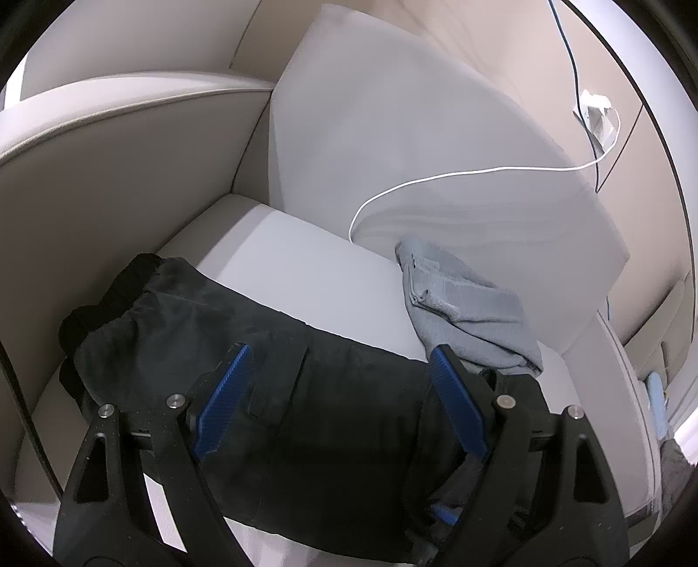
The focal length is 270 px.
### What depth does the camera see the sofa seat at (306, 271) at?
0.352 m

### For this image, determine the depth of the spot at (509, 409).
0.064 m

### What's the camera depth reading for the spot at (448, 175)?
0.398 m

